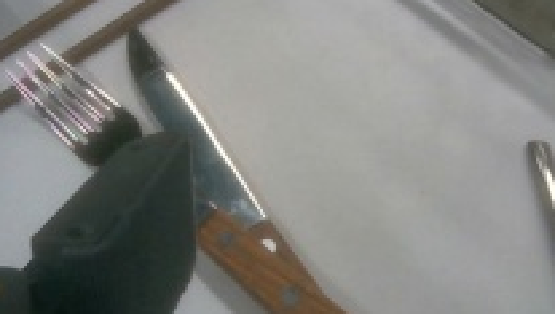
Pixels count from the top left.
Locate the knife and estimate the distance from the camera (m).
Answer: (296, 280), 0.17 m
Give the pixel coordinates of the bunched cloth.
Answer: The camera can't see the bunched cloth from here.
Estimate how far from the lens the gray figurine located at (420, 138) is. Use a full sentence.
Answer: I'd need a view that shows the gray figurine, and this one doesn't.
